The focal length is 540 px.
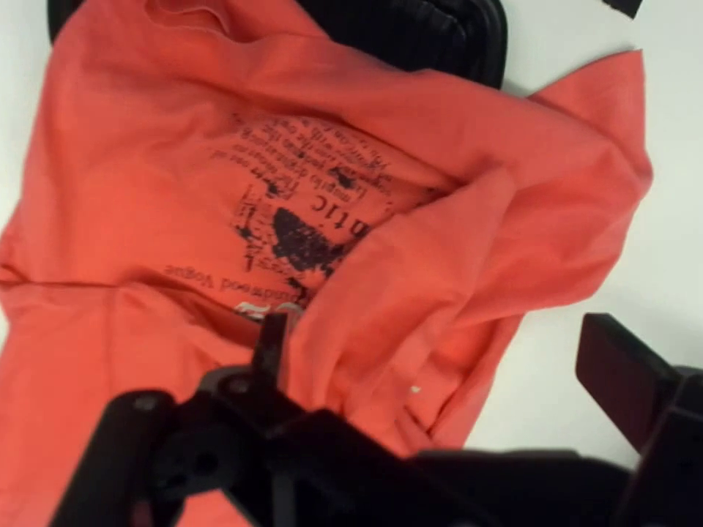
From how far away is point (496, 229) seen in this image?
325mm

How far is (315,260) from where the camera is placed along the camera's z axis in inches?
12.83

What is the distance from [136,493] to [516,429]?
0.362 m

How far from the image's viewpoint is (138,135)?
0.993 ft

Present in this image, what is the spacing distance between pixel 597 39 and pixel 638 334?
206 millimetres

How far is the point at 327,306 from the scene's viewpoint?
29.7cm

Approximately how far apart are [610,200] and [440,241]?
0.122m

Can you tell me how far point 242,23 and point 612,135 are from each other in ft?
0.798

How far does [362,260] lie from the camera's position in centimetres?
30.9

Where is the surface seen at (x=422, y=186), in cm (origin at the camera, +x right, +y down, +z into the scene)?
(4.3, -4.7, 32.7)

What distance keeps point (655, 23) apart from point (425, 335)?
25.1 cm

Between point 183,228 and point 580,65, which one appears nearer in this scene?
point 183,228

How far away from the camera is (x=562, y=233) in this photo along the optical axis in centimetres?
35.4

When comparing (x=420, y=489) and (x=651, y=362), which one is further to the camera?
(x=651, y=362)

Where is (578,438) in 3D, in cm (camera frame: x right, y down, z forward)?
(16.8, 13.0, 40.8)

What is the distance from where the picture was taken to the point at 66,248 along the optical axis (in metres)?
0.319

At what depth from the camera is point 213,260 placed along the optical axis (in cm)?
33.0

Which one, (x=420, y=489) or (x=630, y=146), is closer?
(x=420, y=489)

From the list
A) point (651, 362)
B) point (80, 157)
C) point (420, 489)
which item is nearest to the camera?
point (420, 489)

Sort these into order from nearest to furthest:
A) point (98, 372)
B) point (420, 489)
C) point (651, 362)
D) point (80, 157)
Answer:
point (420, 489), point (651, 362), point (80, 157), point (98, 372)

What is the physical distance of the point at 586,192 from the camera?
0.349 m

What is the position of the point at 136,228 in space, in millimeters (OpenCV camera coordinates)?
(-131, -22, 322)

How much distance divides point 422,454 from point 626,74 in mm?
340
